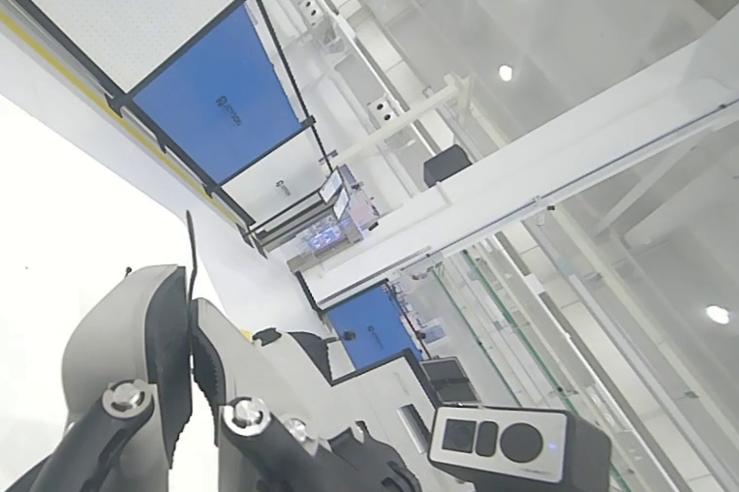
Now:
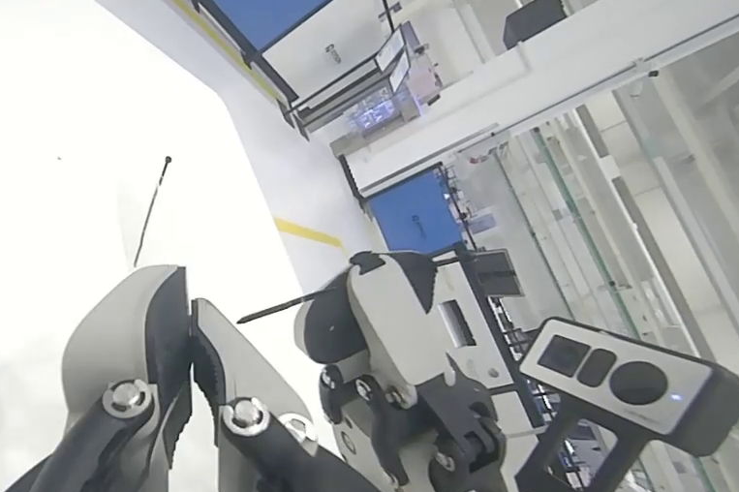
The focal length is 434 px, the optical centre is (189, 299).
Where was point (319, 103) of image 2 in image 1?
[274, 227]
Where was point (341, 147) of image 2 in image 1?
[297, 265]
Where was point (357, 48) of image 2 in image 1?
[303, 184]
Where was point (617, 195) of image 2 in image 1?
[546, 308]
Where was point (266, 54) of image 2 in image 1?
[225, 187]
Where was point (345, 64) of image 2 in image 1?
[294, 196]
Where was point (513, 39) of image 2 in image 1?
[432, 180]
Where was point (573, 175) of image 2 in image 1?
[504, 291]
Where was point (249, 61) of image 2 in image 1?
[210, 192]
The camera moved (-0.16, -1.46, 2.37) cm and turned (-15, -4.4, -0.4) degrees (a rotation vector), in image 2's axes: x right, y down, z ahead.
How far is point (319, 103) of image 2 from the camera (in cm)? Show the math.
Match in image 1: (274, 227)
Lens distortion: small
Corrected for the turn = (274, 227) rotated by (15, 4.4, 0.4) degrees = (319, 100)
Disparity in y = 100 - 103 = -3 px, too small to triangulate
Estimated depth: about 316.8 cm
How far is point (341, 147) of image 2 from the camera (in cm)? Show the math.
Match in image 1: (297, 265)
Lens distortion: small
Corrected for the turn = (297, 265) rotated by (15, 4.4, 0.4) degrees = (341, 144)
Disparity in y = 144 - 147 = -3 px, too small to triangulate
Estimated depth: about 372.3 cm
